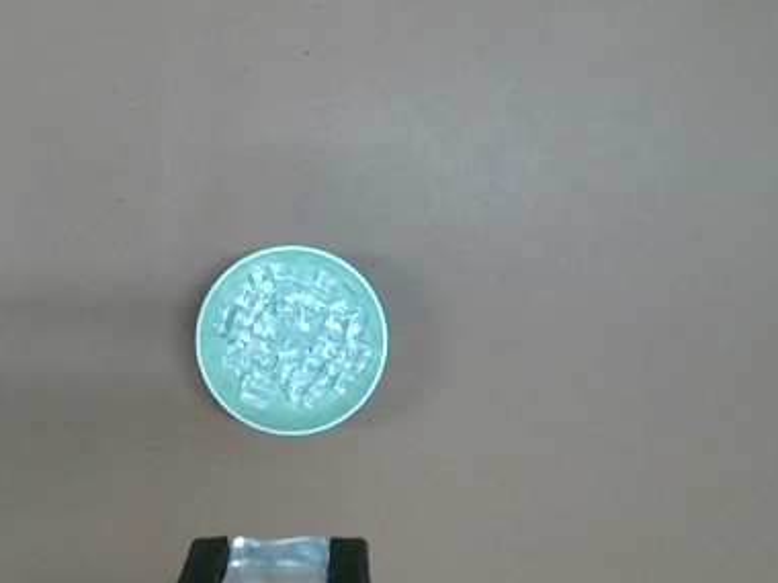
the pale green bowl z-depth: 58cm
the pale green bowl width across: 14cm
